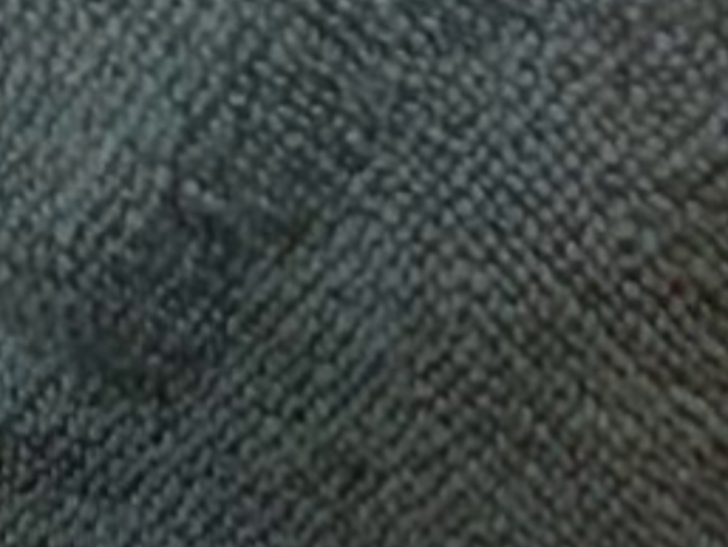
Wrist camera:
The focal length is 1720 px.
the depth at the towel at pixel [355, 284]? The towel at pixel [355, 284] sits about 0.130 meters away.
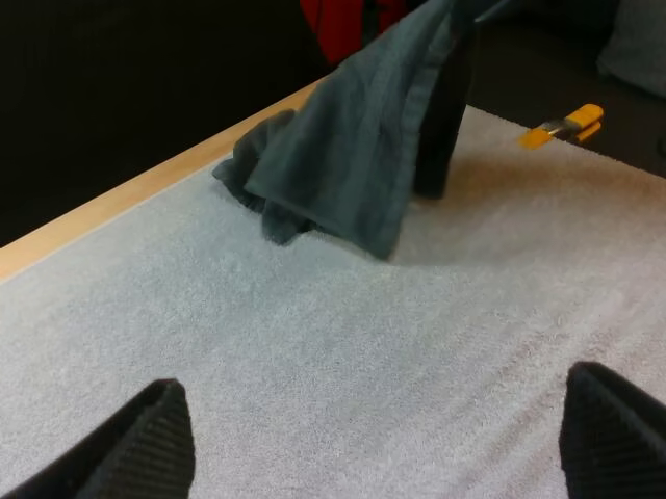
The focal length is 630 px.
the depth at the orange clip at pixel [562, 125]? The orange clip at pixel [562, 125] sits about 0.783 meters away.
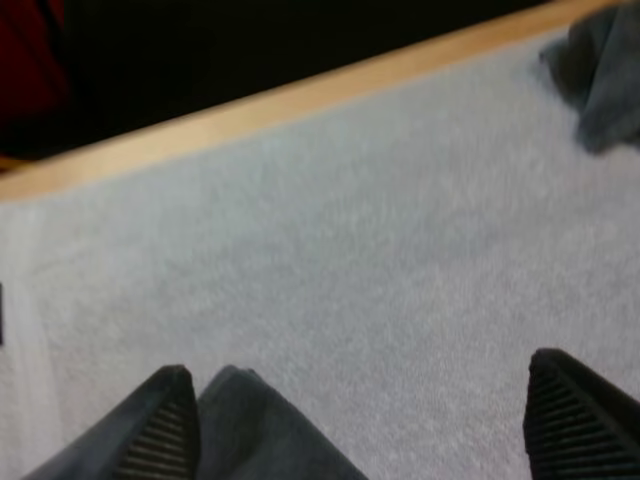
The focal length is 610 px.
the depth at the folded towel at pixel [254, 436]? The folded towel at pixel [254, 436] sits about 0.411 meters away.
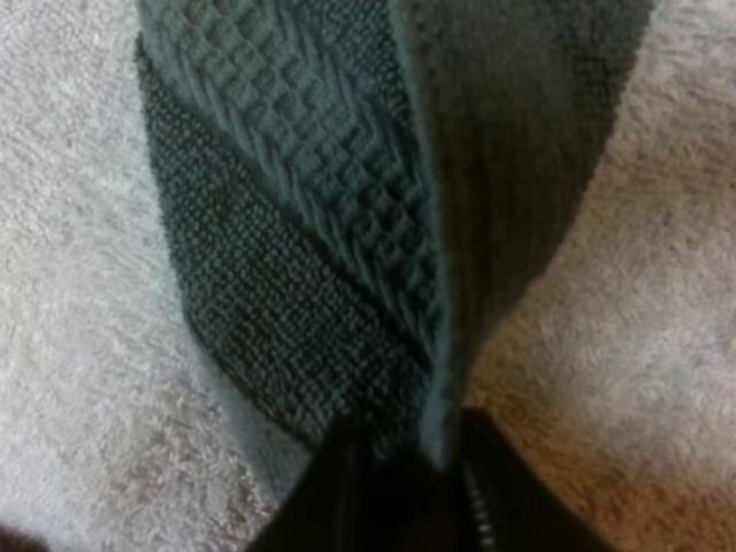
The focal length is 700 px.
the depth at the point at [565, 351]? The point at [565, 351] sits about 0.132 meters away.
